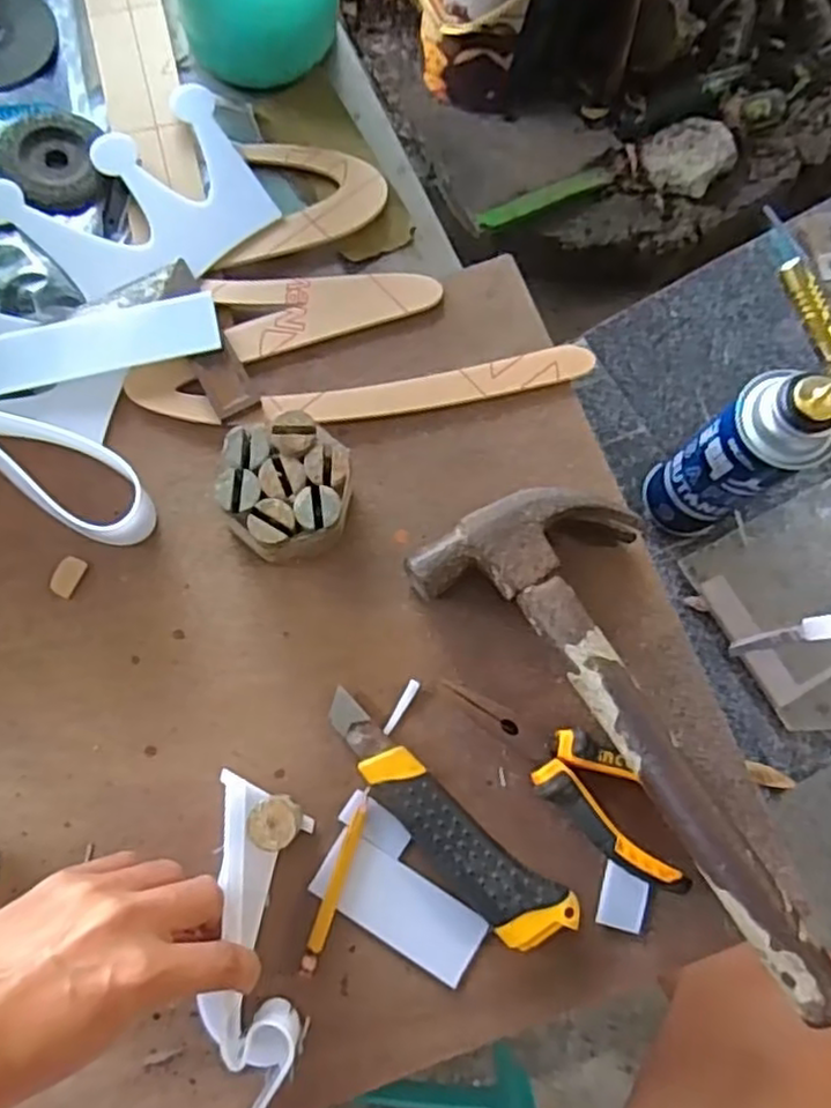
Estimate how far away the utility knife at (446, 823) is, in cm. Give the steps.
Edge pixels: (330, 709), (576, 930)
Real size parallel to the image plane ≈ 17.7 cm
Size in pixels = sqrt((576 - 330)^2 + (930 - 709)^2) = 331 px
Focal length ≈ 770 px
Distance from the camera = focal length * real size / size in pixels = 770 * 17.7 / 331 = 41.2 cm
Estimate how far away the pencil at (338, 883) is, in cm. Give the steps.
Edge pixels: (363, 793), (303, 973)
Real size parallel to the image plane ≈ 10.2 cm
Size in pixels = sqrt((363 - 303)^2 + (973 - 793)^2) = 190 px
Distance from the camera = focal length * real size / size in pixels = 770 * 10.2 / 190 = 41.3 cm
